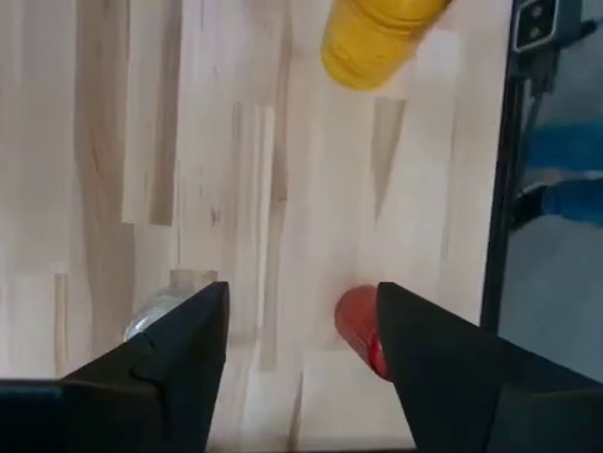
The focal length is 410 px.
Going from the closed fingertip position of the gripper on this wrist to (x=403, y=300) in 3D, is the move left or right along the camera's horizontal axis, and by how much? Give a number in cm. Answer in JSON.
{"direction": "right", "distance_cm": 2.1}

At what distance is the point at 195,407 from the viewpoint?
72 mm

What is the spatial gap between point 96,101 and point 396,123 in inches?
10.86

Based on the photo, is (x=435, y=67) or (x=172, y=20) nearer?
(x=172, y=20)

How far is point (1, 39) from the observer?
0.321 meters

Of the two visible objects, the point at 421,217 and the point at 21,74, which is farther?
the point at 421,217

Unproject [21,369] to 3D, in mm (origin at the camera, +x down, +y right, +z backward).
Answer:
(129, -252, -345)

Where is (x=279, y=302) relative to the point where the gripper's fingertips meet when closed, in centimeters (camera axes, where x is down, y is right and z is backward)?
(5.3, -2.4, -28.1)

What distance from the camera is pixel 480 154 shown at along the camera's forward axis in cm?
42.2

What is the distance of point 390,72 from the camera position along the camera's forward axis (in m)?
0.294

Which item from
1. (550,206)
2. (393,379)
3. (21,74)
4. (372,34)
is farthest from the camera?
(550,206)

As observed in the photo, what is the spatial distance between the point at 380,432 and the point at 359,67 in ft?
1.163

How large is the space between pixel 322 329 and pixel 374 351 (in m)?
0.091

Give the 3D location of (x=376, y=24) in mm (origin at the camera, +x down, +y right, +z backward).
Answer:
(-117, 43, -241)

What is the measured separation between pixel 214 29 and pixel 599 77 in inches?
59.85

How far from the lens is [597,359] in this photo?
1497mm

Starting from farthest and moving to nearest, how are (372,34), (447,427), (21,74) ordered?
(21,74), (372,34), (447,427)

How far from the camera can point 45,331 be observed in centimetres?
34.7

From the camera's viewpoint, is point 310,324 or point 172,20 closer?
point 172,20

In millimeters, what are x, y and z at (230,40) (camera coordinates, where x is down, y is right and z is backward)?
(-166, -64, -361)

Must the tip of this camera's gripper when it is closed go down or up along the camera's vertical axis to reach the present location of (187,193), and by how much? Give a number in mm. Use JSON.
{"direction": "up", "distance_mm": 50}

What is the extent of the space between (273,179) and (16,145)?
22.4 cm

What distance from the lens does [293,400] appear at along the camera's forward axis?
403mm

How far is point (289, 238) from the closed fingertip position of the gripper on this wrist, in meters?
0.278

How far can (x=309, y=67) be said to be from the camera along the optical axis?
378 mm

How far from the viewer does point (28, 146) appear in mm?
332

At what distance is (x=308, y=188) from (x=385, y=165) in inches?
3.10
